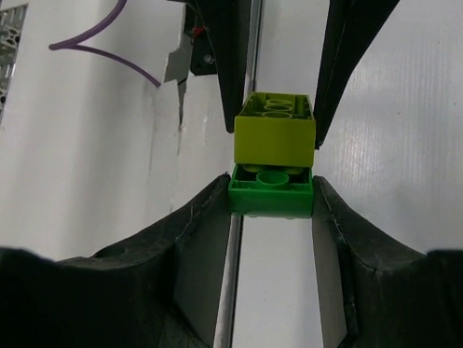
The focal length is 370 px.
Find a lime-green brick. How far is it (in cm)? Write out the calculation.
Location: (275, 124)
Edge pixels: (235, 127), (315, 131)
Size in pixels = sqrt((315 - 235)^2 + (131 - 127)^2) = 80 px
True size: about 3.0 cm
Depth = focal length * true size / size in pixels = 370 * 3.0 / 80 = 13.9 cm
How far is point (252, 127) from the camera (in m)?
0.139
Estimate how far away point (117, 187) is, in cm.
51.1
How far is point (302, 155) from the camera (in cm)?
14.1
